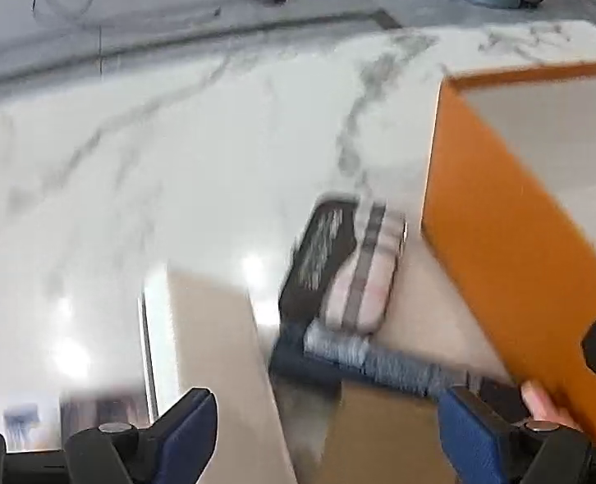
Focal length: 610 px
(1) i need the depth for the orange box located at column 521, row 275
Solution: 28.7 centimeters
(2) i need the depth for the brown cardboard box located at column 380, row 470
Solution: 24.4 centimeters
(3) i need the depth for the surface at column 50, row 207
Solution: 43.8 centimeters
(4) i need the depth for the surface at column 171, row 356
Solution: 28.3 centimeters
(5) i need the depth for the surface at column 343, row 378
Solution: 29.8 centimeters
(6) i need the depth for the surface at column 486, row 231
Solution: 31.4 centimeters
